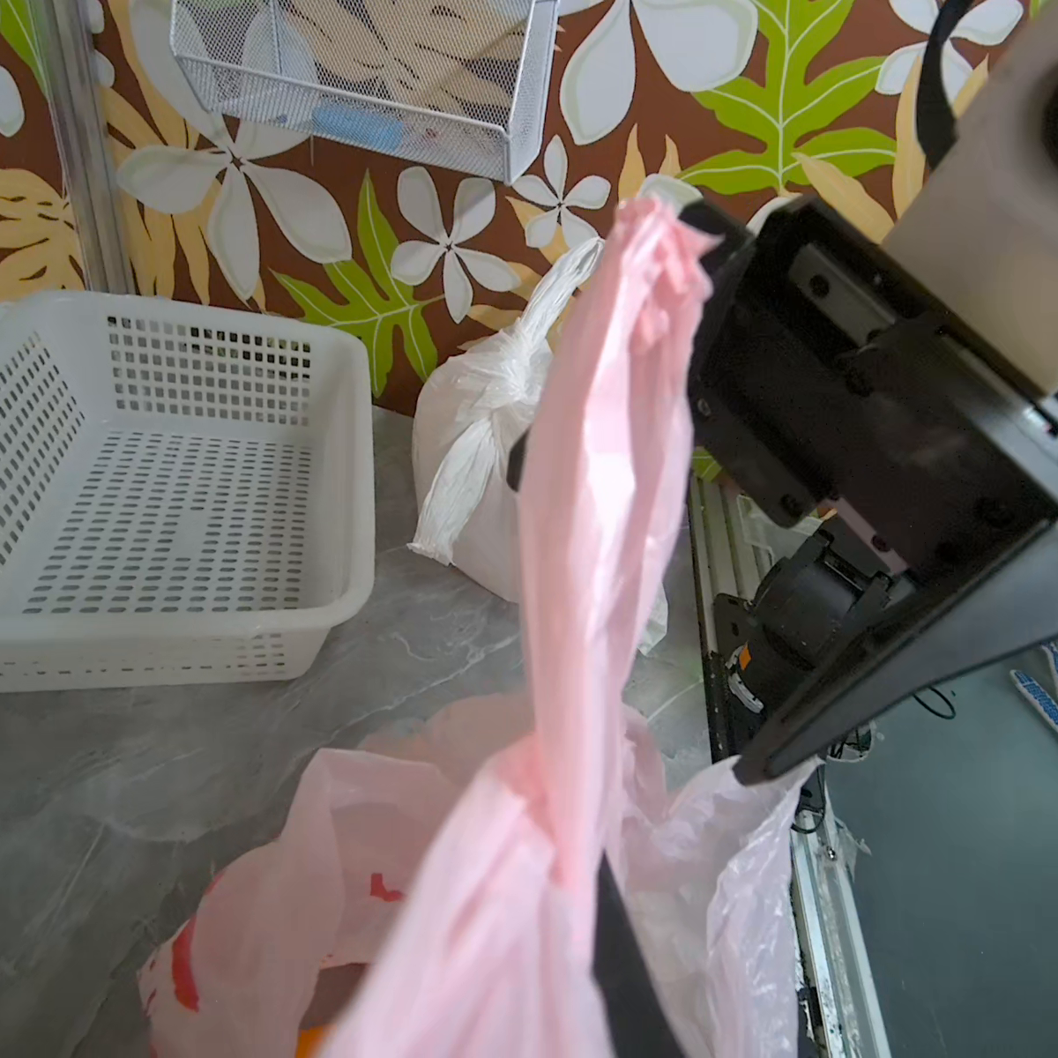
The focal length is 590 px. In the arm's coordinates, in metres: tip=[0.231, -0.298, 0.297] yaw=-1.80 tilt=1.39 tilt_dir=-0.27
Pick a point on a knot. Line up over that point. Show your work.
Knot: pixel (506, 371)
Going straight down, the gripper lands at: (559, 858)
Gap right in the image: about -0.016 m
Gap up in the image: about 0.417 m
Image right, in the arm's axes = (cos(yaw), sin(yaw)) = (cos(-1.80), sin(-1.80)) = (-0.227, -0.974)
Image up, in the arm's axes = (-sin(yaw), cos(yaw)) = (0.974, -0.227)
Move = gap right * image right + gap up * image up = -0.016 * (-0.227, -0.974) + 0.417 * (0.974, -0.227) = (0.410, -0.079) m
Goal = tip + move = (0.231, -0.298) + (0.410, -0.079) = (0.641, -0.377) m
Length of the move = sqrt(0.410^2 + (-0.079)^2) = 0.418 m
Lined up before the move (within 0.02 m)? 0.418 >= 0.02, so no
